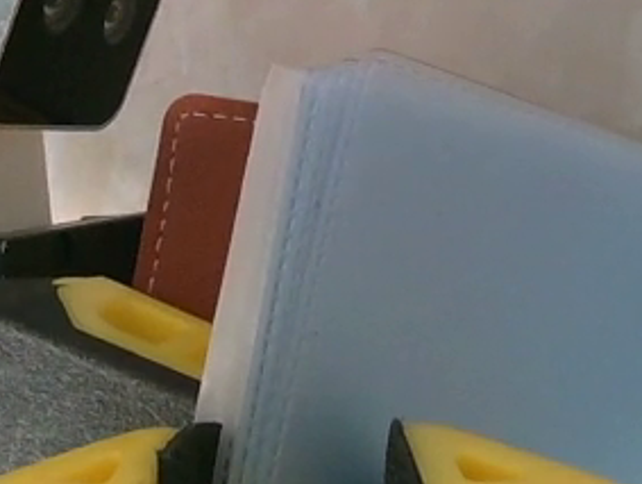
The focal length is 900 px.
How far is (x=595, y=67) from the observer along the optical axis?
0.531 feet

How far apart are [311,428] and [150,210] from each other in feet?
0.18

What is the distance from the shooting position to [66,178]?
0.35 m

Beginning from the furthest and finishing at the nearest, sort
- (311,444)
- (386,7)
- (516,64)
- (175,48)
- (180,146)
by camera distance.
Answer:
(175,48)
(386,7)
(516,64)
(180,146)
(311,444)

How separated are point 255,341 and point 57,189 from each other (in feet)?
0.94

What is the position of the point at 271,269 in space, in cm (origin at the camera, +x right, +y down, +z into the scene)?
(-0.5, 0.3, 9.2)

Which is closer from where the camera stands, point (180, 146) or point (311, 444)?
point (311, 444)

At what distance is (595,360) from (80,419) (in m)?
0.06

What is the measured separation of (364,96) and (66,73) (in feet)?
0.24

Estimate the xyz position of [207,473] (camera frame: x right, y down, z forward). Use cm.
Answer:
(-1.2, 2.3, 9.3)

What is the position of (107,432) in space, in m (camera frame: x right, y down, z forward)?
(-0.024, 0.021, 0.100)

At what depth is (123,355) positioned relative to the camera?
10.4 centimetres

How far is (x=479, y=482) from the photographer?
0.262 ft

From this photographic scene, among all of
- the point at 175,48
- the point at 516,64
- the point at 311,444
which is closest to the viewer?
the point at 311,444

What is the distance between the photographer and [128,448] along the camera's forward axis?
8.5 centimetres

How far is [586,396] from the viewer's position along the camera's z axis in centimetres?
11.7

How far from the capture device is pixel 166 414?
98 millimetres

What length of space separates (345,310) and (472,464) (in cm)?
2.0

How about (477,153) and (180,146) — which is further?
(180,146)

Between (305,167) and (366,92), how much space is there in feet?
0.04

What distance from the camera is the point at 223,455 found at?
0.307 ft

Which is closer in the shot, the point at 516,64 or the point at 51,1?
the point at 51,1

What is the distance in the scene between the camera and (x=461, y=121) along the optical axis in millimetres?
101
